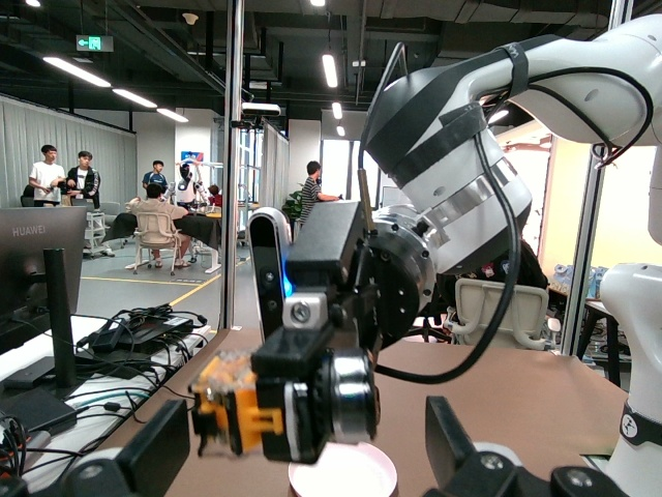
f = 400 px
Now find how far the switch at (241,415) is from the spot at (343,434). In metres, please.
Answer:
roughly 0.041 m
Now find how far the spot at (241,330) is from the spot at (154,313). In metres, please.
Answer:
roughly 0.299 m
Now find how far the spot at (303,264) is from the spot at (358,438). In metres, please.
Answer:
roughly 0.094 m
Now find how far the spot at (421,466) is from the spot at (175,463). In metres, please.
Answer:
roughly 0.721 m
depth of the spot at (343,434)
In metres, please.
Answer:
roughly 0.158 m
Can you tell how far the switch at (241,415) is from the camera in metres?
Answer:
roughly 0.152 m
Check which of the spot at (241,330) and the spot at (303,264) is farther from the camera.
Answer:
the spot at (241,330)
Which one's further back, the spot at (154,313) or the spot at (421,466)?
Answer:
the spot at (154,313)
